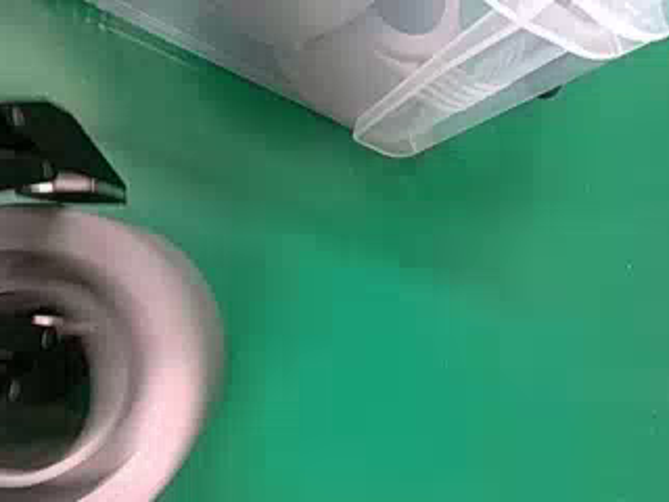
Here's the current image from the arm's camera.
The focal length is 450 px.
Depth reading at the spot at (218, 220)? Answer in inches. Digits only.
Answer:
8.8
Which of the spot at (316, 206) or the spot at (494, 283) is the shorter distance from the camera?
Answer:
spot at (316, 206)
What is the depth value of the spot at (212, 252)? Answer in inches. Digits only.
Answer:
8.6
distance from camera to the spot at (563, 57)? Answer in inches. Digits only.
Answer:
6.1
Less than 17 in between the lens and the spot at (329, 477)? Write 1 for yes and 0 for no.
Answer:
1
